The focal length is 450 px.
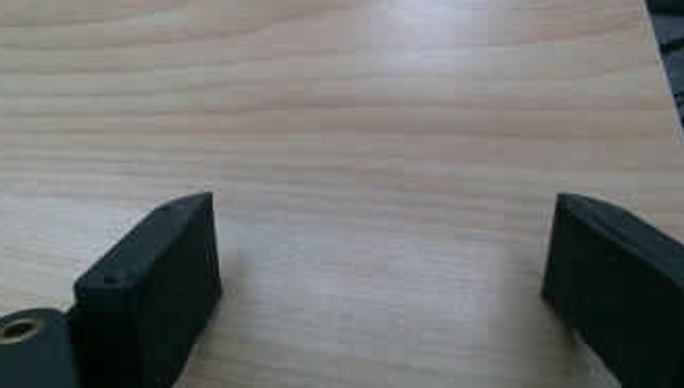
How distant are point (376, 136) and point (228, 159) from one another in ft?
0.132

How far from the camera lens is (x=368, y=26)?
14.5 centimetres

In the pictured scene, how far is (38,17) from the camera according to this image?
14.8 cm

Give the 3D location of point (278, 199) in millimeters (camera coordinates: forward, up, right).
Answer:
(115, -1, -16)

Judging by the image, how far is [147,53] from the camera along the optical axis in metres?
0.140

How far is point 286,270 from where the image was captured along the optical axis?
0.106 metres

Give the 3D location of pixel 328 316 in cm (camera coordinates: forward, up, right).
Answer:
(10.1, -2.7, -0.3)

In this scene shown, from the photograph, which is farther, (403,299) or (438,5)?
(438,5)

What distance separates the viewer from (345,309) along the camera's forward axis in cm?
10.1

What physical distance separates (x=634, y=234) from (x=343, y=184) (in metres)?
0.066

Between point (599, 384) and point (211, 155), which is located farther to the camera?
point (211, 155)

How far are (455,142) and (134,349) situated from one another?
0.092m

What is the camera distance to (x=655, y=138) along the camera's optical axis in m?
0.123

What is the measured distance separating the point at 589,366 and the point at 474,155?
0.056 meters

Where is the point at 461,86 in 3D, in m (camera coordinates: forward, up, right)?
(0.133, 0.032, 0.035)

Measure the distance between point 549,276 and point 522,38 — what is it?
8.1 centimetres

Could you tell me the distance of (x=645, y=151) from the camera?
0.121 meters

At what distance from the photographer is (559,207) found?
83 mm

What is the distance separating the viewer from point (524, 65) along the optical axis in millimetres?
137

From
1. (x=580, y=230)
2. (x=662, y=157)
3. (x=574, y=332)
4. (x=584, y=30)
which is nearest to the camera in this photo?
(x=580, y=230)

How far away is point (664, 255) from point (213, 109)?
110 mm

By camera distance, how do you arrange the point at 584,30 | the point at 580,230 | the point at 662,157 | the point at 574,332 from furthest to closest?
the point at 584,30
the point at 662,157
the point at 574,332
the point at 580,230
